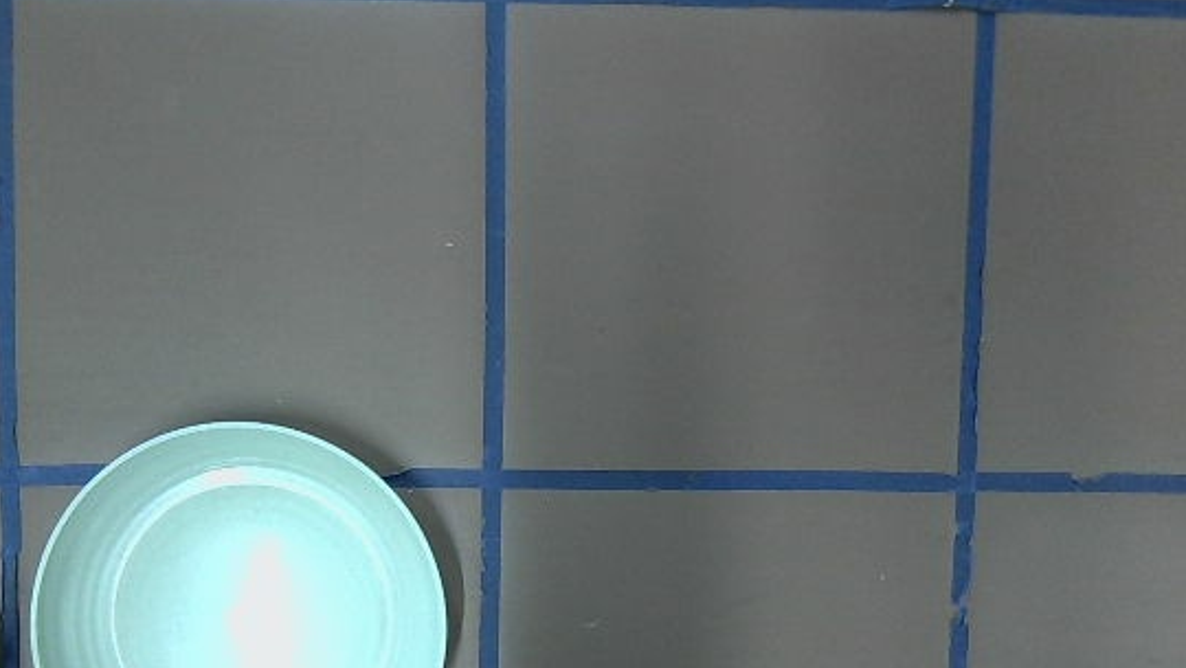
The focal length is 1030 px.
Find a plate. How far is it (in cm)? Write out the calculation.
Location: (236, 561)
Endpoints: (31, 607), (443, 633)
Size in the image = √((443 - 31)² + (633 - 607)²) = 413 px
True size ≈ 19.6 cm
Depth = focal length × true size / size in the image = 1030 × 19.6 / 413 = 48.9 cm
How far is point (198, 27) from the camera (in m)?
0.495
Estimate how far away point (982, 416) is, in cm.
51.5
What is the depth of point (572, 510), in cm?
51.4
